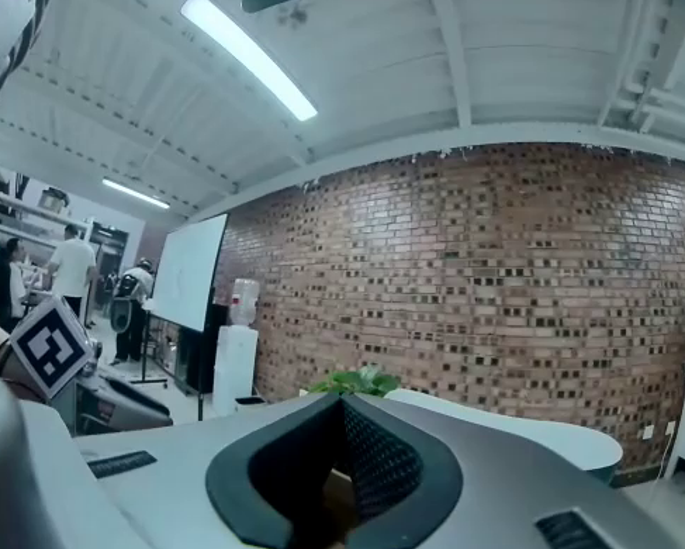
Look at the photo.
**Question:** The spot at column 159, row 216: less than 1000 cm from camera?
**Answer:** yep

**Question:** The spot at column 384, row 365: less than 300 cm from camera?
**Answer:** yep

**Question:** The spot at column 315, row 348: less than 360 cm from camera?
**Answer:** yep

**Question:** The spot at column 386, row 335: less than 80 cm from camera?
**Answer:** nope

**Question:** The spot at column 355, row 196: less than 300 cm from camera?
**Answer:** yep

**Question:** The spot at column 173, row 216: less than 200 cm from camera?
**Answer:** nope

